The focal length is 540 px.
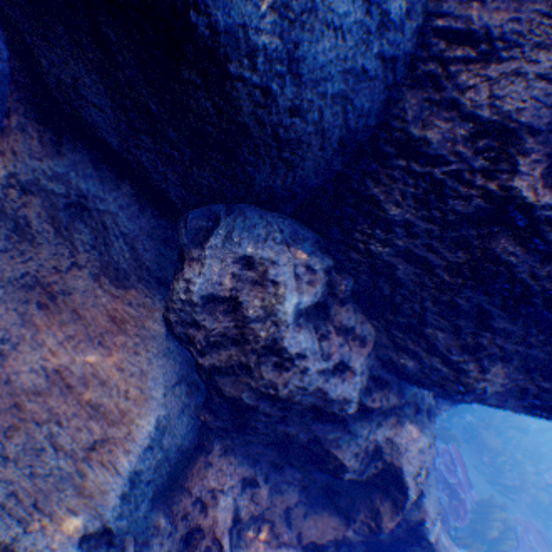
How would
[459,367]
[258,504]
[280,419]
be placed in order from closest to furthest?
[459,367] < [280,419] < [258,504]

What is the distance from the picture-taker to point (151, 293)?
3704mm

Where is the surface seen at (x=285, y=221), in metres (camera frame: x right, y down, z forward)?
(0.04, -0.35, 3.45)

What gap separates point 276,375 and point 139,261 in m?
1.24

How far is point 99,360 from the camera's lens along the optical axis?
360 cm

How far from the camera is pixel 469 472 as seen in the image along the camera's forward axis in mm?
12860

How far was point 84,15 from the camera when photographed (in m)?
2.38

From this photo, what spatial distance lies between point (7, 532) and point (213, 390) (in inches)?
57.6

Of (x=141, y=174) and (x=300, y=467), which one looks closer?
(x=141, y=174)

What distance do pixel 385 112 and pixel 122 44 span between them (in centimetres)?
147

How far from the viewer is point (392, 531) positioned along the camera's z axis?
5.10m

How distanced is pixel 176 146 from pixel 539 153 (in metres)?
1.90

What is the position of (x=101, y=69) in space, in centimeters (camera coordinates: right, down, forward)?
(-92, -108, 264)

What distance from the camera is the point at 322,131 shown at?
291 centimetres

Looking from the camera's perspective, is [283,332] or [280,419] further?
[280,419]

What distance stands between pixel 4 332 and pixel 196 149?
5.90 ft

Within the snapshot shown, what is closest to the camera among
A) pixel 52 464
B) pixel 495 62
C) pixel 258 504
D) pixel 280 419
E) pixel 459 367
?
pixel 495 62

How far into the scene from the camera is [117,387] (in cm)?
355

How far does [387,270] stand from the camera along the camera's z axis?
138 inches

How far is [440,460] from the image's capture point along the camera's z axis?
9624 millimetres

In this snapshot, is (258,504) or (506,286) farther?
(258,504)

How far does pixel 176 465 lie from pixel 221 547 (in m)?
0.64

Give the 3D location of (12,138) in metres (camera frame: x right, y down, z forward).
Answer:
(-1.73, -0.91, 3.25)
